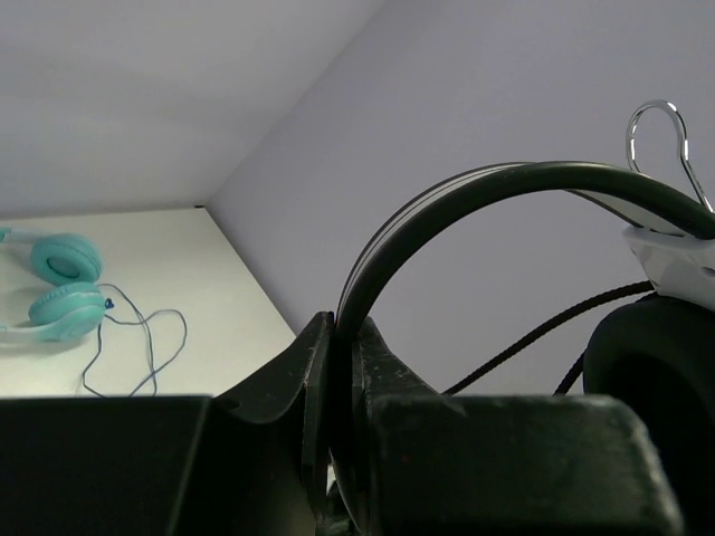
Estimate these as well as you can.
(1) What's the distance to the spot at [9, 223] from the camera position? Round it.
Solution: 26 inches
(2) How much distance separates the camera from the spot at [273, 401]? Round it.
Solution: 3 inches
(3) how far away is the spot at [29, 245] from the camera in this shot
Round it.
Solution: 25 inches
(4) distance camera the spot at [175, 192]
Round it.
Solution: 36 inches
